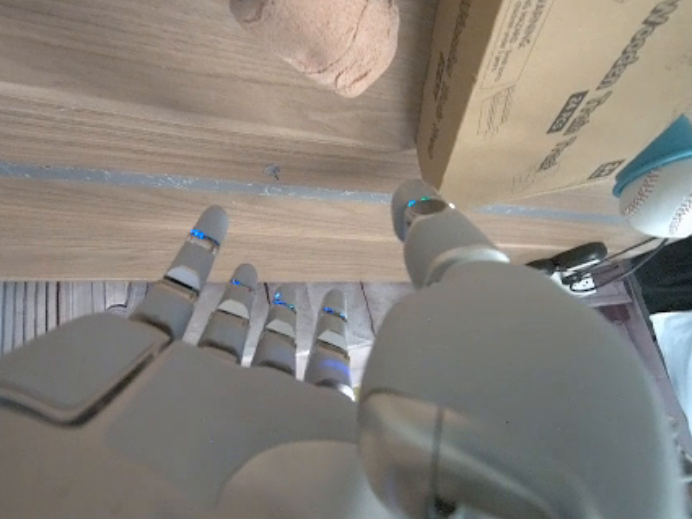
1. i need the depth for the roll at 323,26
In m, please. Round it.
I'd say 0.16 m.
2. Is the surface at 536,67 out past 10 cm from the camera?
Yes.
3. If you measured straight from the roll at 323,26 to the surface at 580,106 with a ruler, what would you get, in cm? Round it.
Best guess: 15 cm.
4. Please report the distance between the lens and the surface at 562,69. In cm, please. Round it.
I'd say 20 cm.
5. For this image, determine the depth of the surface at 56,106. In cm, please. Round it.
I'd say 22 cm.
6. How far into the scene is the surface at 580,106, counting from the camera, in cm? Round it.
I'd say 23 cm.
